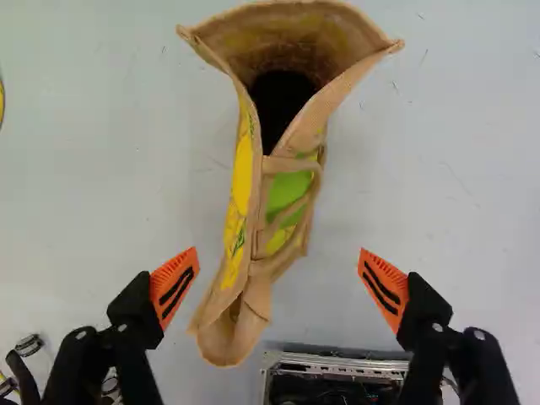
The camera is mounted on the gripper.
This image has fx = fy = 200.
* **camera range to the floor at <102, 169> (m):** 0.564
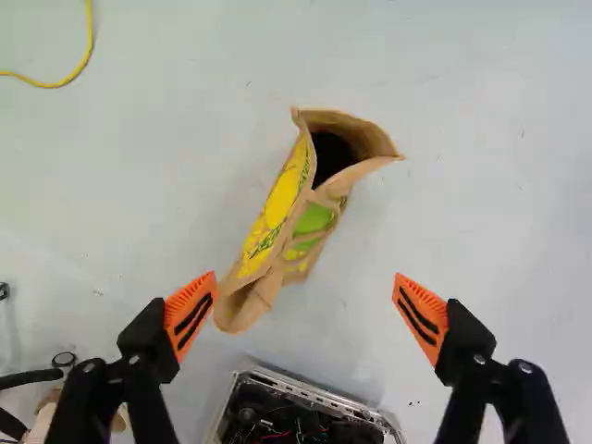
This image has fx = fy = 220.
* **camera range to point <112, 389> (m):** 0.102
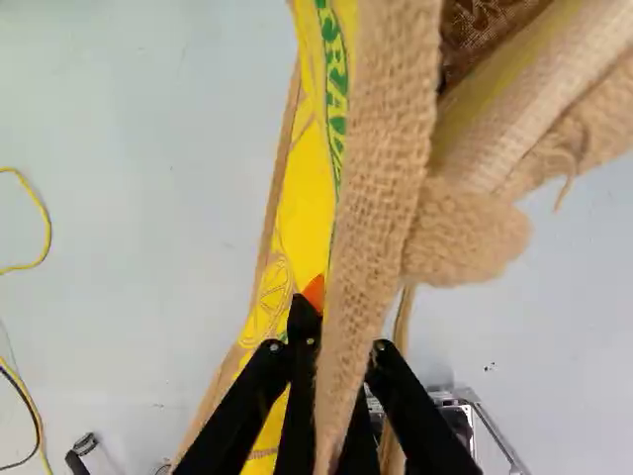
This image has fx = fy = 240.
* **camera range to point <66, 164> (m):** 0.769
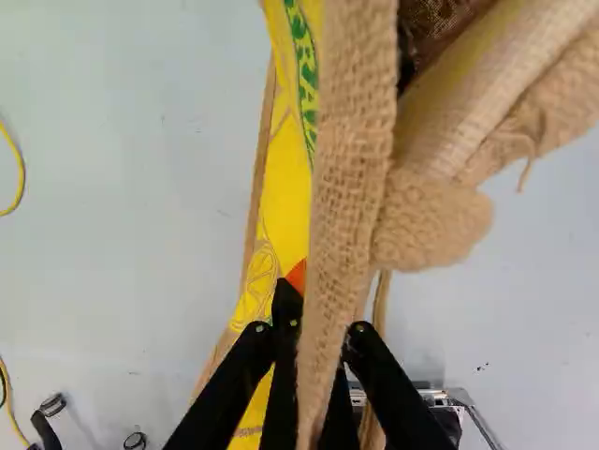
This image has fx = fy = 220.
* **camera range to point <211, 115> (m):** 0.611
